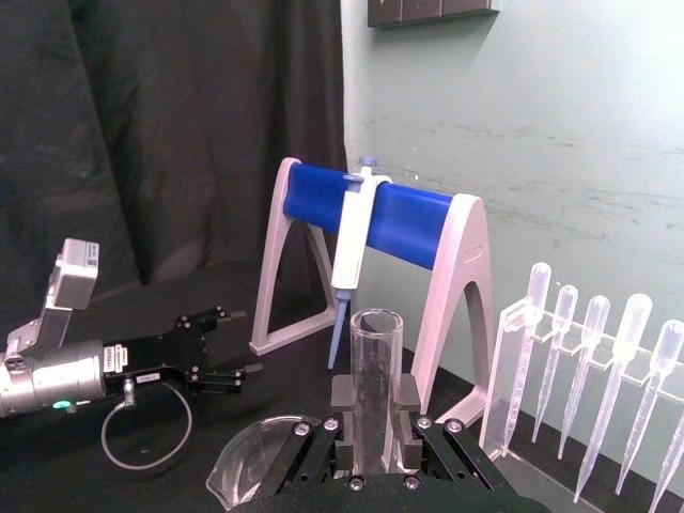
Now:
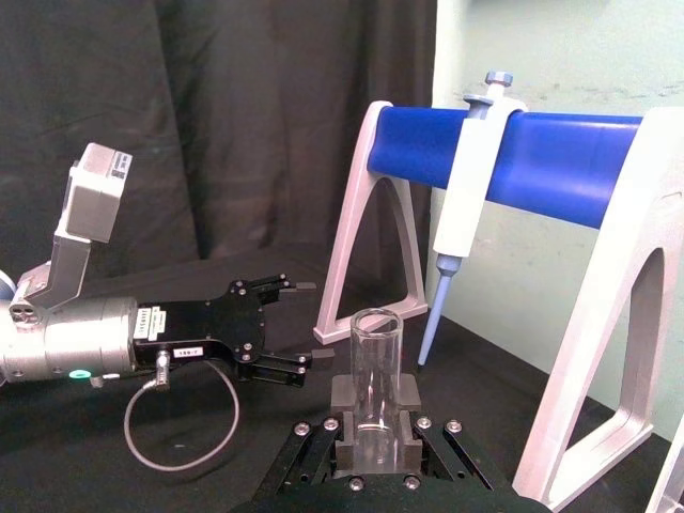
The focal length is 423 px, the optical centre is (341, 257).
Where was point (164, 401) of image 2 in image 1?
[127, 416]
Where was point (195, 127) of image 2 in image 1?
[129, 167]
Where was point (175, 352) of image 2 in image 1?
[138, 378]
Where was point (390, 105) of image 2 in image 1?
[298, 161]
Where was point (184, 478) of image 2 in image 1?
[152, 474]
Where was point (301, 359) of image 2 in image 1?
[237, 374]
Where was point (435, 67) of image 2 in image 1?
[345, 100]
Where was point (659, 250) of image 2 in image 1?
[473, 282]
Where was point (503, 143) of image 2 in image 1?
[376, 205]
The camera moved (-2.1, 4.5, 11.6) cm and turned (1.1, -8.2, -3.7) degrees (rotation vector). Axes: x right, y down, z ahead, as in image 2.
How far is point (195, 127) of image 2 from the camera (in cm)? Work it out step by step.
In image 1: (129, 167)
Lens distortion: small
Corrected for the turn = (129, 167) rotated by (-1.1, 8.2, 3.7) degrees = (206, 170)
Disparity in y = 170 - 127 = 43 px
Pixels from centre = 170 - 257 = -87 px
Depth = (focal length * move down - pixels from centre * move ahead) / disparity = (423 * 4.5 - (-87) * 11.6) / 43 = (1903.5 - (-1009.2)) / 43 = 2912.7 / 43 = 67.7 cm
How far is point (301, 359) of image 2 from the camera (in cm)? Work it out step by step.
In image 1: (237, 374)
Lens distortion: small
Corrected for the turn = (237, 374) rotated by (-1.1, 8.2, 3.7) degrees = (292, 375)
Disparity in y = 375 - 359 = 16 px
Pixels from centre = 375 - 257 = 118 px
Depth = (focal length * move down - pixels from centre * move ahead) / disparity = (423 * 4.5 - 118 * 11.6) / 16 = (1903.5 - 1368.8) / 16 = 534.7 / 16 = 33.4 cm
